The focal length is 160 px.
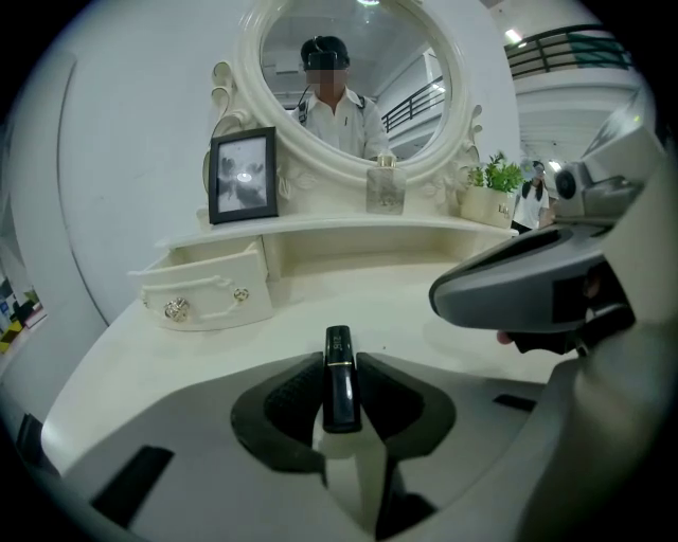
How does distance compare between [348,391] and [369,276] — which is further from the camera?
[369,276]

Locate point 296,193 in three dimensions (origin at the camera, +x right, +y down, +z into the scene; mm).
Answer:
(-82, -152, 283)

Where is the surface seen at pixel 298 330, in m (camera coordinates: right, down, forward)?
(-0.041, 0.060, 0.153)

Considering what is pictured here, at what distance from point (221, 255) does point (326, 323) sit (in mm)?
158

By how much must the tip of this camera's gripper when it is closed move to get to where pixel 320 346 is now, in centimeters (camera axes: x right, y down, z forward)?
(-2.5, 1.5, 2.7)

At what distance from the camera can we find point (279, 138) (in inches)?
8.61

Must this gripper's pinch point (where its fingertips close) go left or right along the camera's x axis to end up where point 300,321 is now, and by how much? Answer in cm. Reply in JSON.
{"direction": "left", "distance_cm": 4.9}

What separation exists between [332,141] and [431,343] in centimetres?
86.6

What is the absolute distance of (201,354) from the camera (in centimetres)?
11.6

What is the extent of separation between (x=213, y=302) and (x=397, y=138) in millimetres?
5414

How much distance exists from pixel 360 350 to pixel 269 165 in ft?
0.924

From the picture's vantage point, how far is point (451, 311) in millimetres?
73

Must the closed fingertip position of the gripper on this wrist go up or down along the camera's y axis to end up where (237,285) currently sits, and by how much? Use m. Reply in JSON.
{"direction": "up", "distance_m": 0.041}

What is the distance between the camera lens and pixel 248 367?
113 mm

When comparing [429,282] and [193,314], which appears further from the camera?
[429,282]

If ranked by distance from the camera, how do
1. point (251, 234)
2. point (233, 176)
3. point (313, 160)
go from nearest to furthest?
1. point (251, 234)
2. point (233, 176)
3. point (313, 160)

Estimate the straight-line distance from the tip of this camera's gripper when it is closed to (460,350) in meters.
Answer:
0.116

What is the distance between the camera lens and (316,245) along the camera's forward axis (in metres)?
0.326

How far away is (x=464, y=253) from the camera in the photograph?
30.6 centimetres

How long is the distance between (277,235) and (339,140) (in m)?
0.713

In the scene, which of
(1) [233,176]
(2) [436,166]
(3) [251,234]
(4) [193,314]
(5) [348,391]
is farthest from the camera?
(2) [436,166]

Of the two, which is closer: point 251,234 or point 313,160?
point 251,234

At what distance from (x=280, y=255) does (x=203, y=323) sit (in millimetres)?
149

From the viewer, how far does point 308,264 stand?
0.297 m

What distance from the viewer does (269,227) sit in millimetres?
180

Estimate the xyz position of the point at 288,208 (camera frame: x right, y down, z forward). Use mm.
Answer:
(-98, -125, 292)

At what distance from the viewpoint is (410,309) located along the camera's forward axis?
0.184 meters
